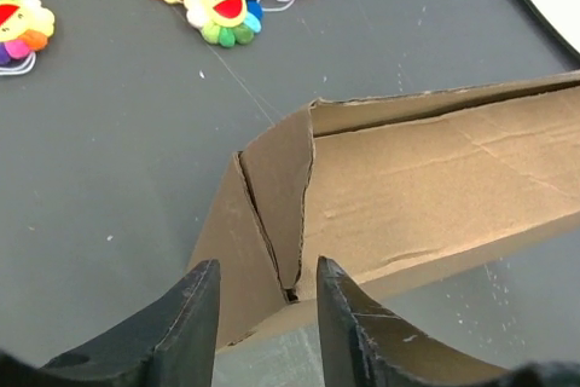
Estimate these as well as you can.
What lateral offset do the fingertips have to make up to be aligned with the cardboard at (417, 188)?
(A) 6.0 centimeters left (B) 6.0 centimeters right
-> (B) 6.0 centimeters right
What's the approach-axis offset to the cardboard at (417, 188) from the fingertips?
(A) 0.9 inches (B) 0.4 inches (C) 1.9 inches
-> (C) 1.9 inches
